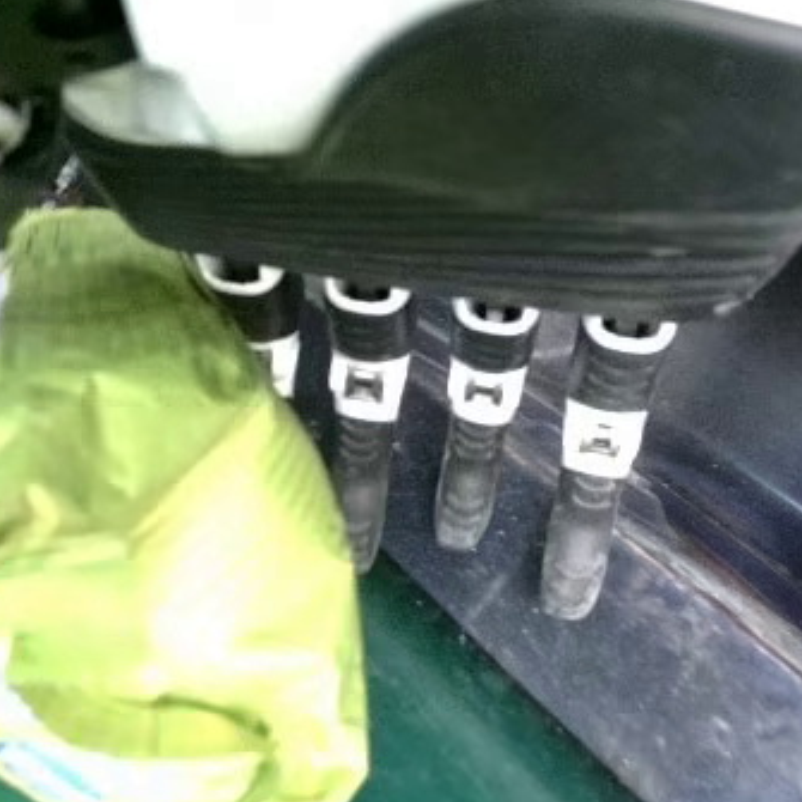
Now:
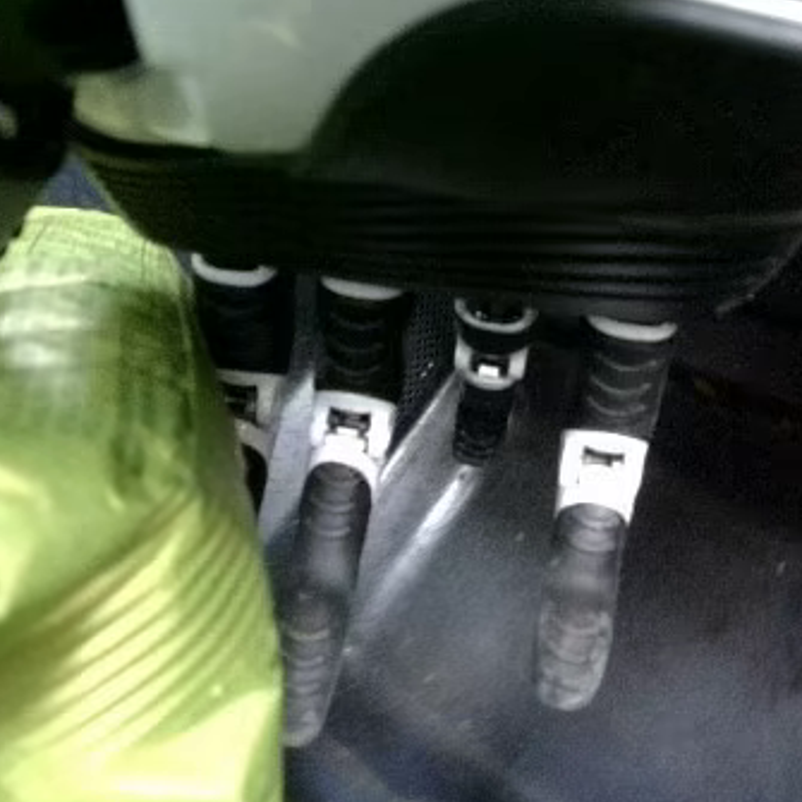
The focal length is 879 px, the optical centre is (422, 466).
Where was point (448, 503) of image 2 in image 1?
hidden
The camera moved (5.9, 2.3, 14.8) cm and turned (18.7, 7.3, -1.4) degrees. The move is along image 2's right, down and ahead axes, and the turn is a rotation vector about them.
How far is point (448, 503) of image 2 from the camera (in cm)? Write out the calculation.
In image 1: hidden, so can't triangulate
Estimated depth ≈ 39.5 cm
